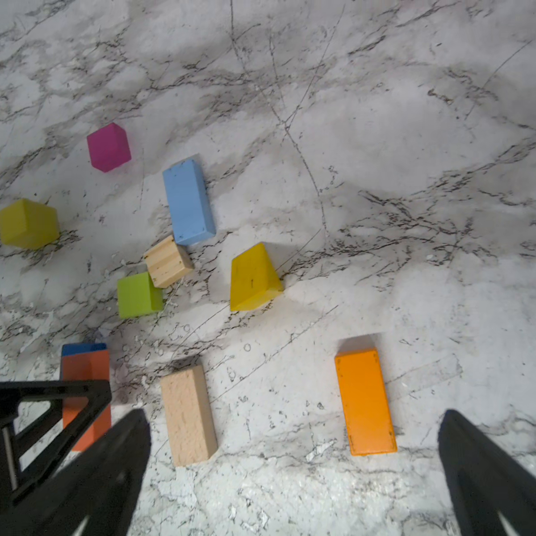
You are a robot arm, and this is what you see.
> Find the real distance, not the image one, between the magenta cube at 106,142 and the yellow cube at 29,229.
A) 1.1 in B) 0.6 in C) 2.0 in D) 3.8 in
D) 3.8 in
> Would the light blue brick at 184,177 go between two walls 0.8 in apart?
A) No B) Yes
A) No
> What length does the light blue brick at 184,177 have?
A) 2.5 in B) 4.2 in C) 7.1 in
A) 2.5 in
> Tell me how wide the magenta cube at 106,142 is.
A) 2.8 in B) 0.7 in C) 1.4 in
C) 1.4 in
